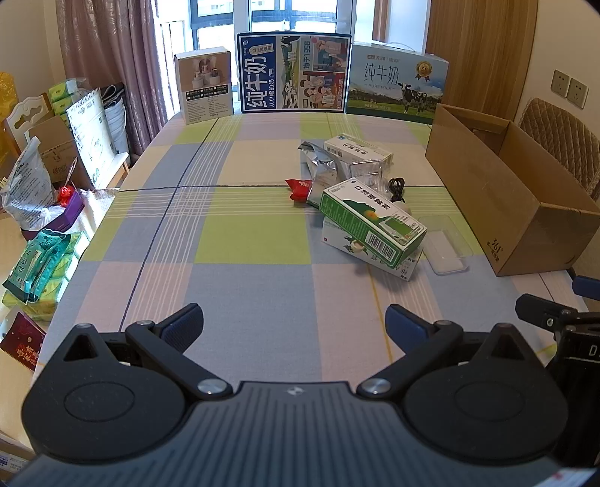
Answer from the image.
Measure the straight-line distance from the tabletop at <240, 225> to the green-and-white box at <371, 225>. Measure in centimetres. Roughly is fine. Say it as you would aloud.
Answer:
Nineteen centimetres.
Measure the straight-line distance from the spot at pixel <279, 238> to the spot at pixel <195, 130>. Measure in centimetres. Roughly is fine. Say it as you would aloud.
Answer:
Forty-two centimetres.
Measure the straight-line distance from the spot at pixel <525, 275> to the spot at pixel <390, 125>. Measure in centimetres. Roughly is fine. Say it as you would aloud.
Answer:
Fifty-one centimetres.
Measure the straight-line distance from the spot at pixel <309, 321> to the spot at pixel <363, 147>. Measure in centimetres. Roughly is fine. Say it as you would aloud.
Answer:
Thirty-seven centimetres.
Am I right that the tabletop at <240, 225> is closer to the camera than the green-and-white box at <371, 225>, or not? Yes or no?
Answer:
No.
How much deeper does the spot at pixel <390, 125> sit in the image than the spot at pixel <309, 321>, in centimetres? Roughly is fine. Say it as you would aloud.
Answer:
Thirty-eight centimetres.
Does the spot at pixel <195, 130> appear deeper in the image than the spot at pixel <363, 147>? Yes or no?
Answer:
Yes.
